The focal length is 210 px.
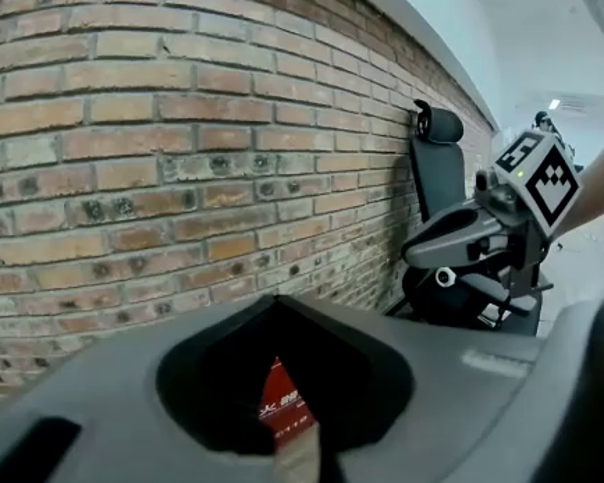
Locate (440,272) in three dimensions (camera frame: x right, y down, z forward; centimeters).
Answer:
(55.2, 13.9, 80.1)

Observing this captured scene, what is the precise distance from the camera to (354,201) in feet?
2.17

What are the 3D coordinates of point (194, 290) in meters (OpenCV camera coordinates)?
(-0.235, 0.117, 0.436)

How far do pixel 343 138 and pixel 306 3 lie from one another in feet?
1.25

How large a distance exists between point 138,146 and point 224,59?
23.8 centimetres

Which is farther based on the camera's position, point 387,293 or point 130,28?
point 387,293

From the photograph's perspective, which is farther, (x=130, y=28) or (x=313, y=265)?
(x=313, y=265)

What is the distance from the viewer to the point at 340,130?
530 millimetres

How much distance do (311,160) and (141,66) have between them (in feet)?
1.39

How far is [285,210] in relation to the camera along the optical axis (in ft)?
1.67

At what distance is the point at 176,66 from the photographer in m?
0.24

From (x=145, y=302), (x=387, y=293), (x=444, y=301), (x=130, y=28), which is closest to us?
(x=130, y=28)

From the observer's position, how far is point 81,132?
0.20 metres

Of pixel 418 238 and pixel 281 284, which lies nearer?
pixel 418 238

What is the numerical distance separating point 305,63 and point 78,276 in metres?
0.68

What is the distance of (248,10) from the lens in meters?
0.26

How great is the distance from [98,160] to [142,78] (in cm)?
16.3

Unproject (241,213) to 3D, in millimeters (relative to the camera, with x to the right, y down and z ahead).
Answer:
(-130, -58, 437)

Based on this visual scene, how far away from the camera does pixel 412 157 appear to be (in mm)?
625

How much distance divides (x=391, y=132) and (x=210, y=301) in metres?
0.79

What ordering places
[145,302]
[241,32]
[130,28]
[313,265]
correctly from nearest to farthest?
[130,28], [241,32], [145,302], [313,265]

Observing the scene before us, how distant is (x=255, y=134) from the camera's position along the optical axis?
0.39 m

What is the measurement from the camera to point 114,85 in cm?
19.7
